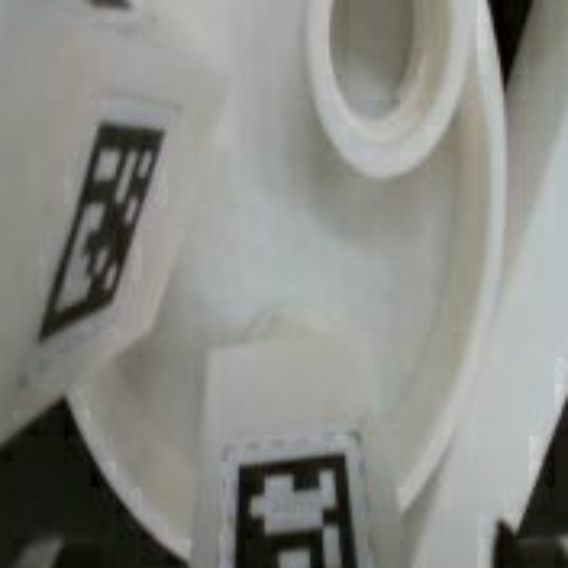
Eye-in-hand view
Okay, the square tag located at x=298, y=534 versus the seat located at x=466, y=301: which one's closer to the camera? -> the square tag
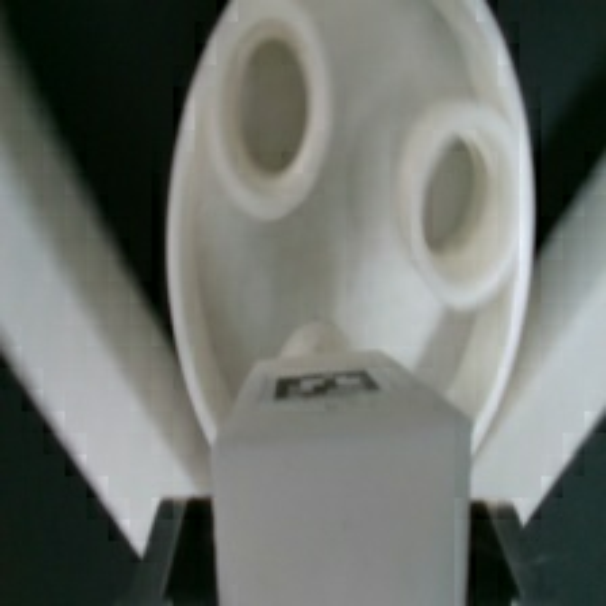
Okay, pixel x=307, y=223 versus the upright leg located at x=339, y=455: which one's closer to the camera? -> the upright leg located at x=339, y=455
